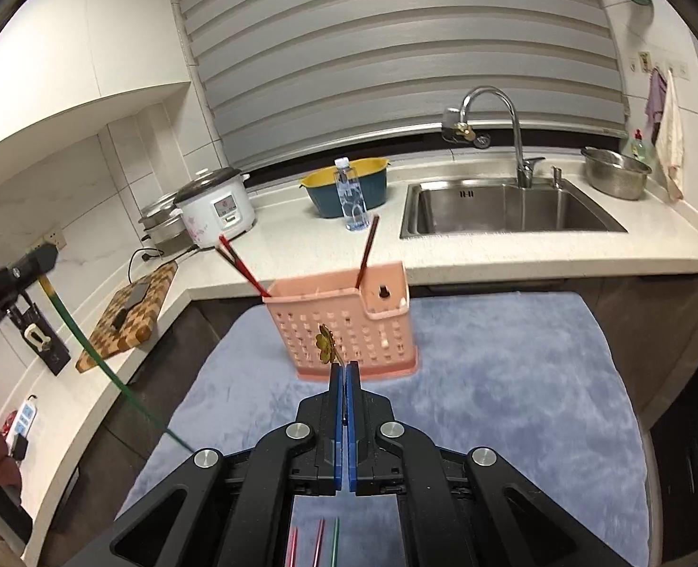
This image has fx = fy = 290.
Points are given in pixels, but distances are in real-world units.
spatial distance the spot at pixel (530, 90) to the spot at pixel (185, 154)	1.417 m
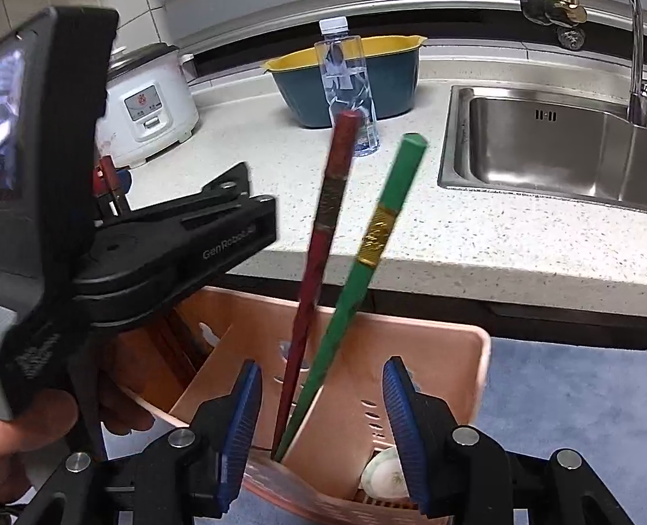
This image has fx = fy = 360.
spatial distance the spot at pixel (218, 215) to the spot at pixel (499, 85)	0.715 m
